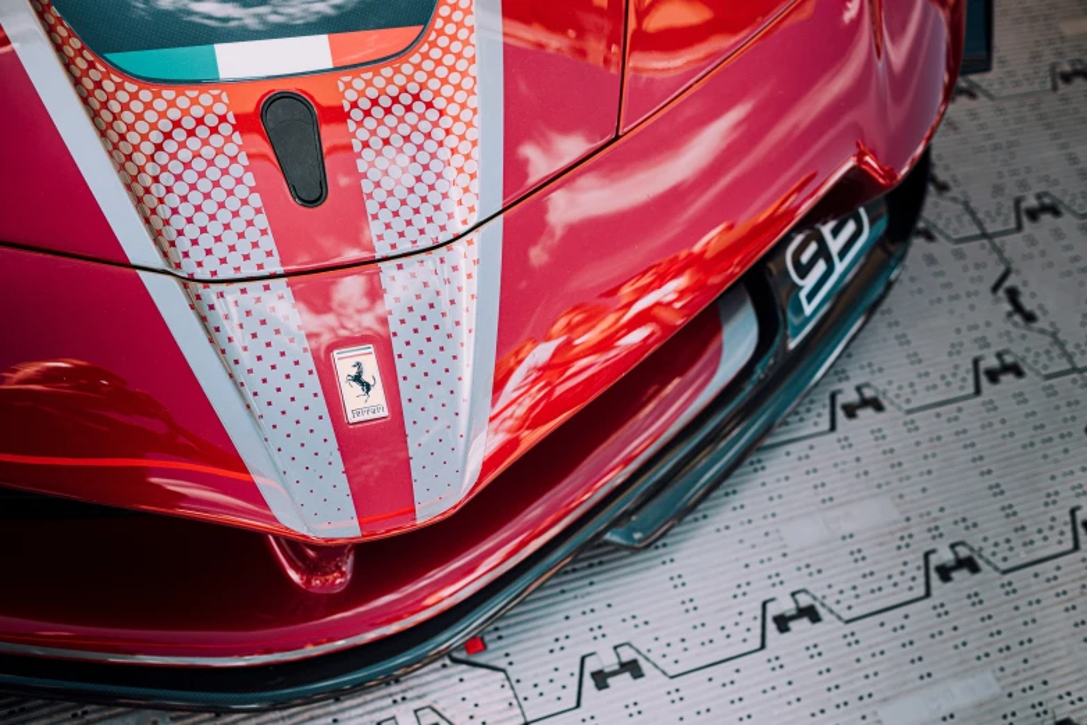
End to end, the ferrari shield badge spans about 0.08 m.
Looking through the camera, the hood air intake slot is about 1.64 m away.
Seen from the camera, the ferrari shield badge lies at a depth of 1.65 m.
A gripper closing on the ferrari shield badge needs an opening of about 0.05 m.
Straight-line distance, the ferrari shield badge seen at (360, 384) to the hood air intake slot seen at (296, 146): 0.27 m.
